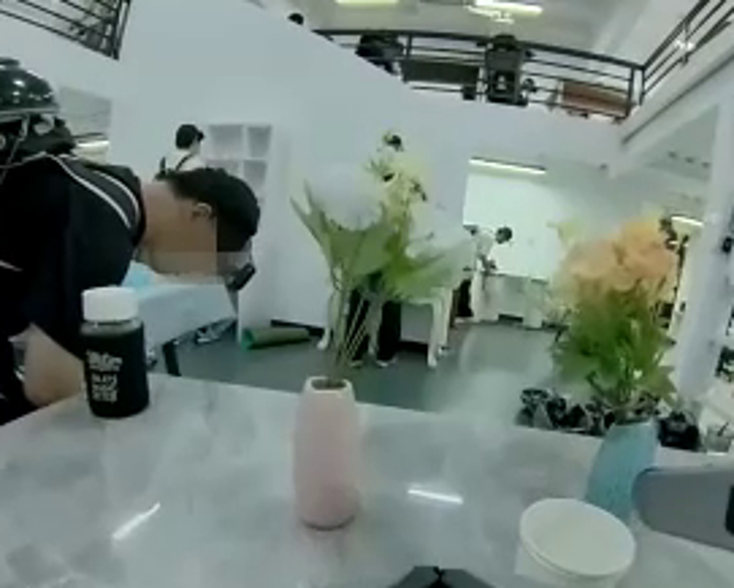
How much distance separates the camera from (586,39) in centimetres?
457.6

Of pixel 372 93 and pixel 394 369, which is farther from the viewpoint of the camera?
pixel 372 93

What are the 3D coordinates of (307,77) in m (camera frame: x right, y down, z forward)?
(-0.562, -1.930, 3.593)

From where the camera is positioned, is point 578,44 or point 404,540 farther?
point 578,44

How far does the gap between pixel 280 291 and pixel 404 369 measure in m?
1.387

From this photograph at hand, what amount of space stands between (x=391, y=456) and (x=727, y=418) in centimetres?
261.2

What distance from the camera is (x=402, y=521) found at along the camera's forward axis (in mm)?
332

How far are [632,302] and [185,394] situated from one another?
1.924ft

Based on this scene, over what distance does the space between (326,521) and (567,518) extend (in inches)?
7.90

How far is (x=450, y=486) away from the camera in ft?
1.285

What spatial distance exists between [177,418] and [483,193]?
501.9 cm

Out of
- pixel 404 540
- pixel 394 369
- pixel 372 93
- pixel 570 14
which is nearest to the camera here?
pixel 404 540

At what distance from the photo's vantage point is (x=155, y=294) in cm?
132.8

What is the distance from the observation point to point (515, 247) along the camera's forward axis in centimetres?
502.7

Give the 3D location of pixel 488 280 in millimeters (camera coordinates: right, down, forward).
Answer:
(1546, -201, 5119)

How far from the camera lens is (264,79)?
3.625 meters

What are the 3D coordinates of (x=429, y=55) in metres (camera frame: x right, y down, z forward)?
(0.688, -3.023, 4.916)

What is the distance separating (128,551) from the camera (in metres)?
0.269

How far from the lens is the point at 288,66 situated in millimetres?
3599

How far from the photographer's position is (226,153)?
3.707m

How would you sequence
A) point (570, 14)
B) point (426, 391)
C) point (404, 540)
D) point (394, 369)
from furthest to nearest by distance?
1. point (570, 14)
2. point (394, 369)
3. point (426, 391)
4. point (404, 540)

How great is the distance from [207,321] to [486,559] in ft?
4.990

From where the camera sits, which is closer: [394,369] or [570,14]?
[394,369]
